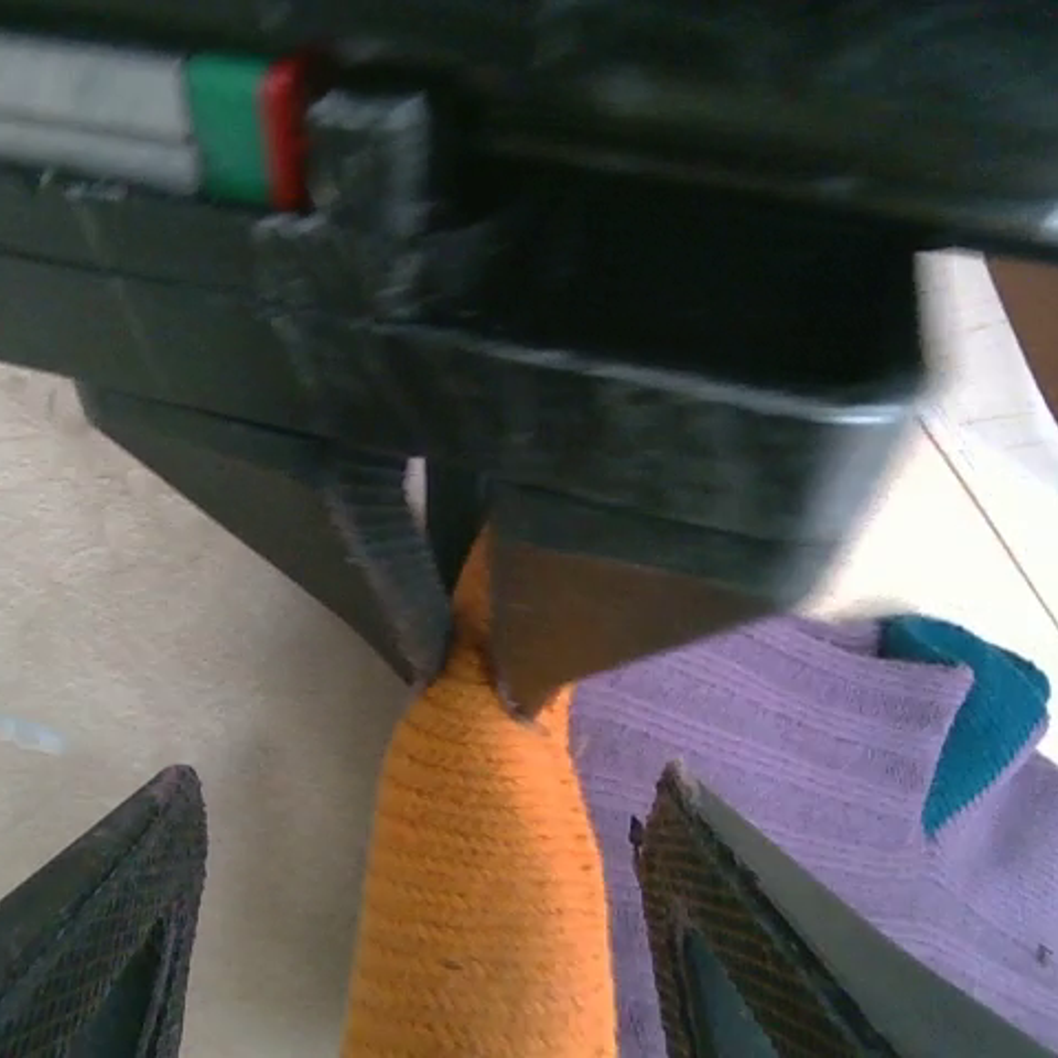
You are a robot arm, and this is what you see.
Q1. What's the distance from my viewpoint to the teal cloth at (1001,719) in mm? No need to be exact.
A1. 188 mm.

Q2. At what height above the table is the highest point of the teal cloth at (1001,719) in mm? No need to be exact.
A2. 25 mm.

